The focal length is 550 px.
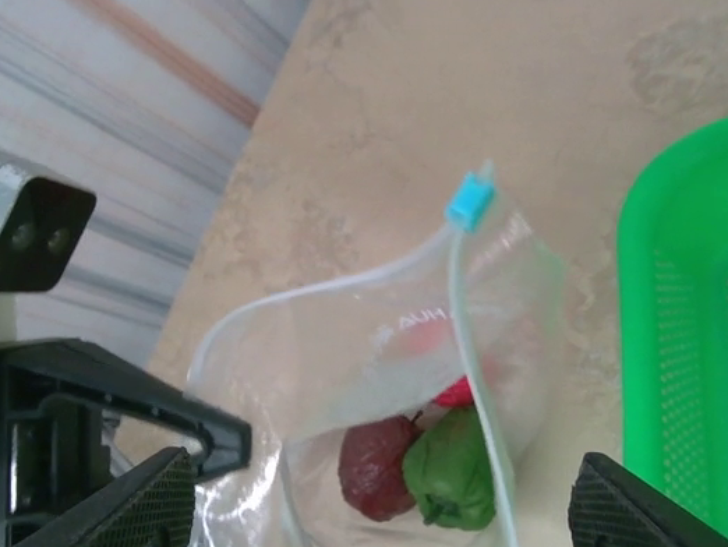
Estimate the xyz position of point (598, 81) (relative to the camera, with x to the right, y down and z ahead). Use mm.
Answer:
(197, -160, 458)

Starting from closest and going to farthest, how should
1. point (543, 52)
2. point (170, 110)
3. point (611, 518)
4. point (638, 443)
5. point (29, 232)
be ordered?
point (611, 518)
point (29, 232)
point (638, 443)
point (543, 52)
point (170, 110)

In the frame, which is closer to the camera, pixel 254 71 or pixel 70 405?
pixel 70 405

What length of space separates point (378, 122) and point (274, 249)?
0.182 metres

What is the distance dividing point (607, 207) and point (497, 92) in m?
0.165

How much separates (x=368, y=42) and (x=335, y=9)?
100 millimetres

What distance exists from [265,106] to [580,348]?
0.520 metres

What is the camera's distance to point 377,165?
0.578m

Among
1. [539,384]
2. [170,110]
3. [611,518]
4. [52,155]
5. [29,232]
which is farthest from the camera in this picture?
[170,110]

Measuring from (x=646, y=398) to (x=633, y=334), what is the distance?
0.112 feet

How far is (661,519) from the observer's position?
2.70 inches

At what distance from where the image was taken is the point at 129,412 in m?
0.180

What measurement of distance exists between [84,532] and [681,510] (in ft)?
0.251

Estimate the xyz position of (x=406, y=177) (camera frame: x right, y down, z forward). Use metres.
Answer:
(0.042, -0.094, 0.547)

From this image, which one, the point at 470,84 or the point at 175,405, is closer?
the point at 175,405

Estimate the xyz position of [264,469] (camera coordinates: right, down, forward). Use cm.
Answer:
(-9.5, 18.7, 51.9)

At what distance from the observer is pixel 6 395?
0.169 metres

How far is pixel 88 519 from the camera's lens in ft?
0.226

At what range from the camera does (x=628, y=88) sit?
44.0 cm

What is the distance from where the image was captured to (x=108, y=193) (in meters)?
0.690

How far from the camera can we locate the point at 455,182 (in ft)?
1.674

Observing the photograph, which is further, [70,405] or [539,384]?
[539,384]

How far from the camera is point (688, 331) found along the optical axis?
1.062 ft
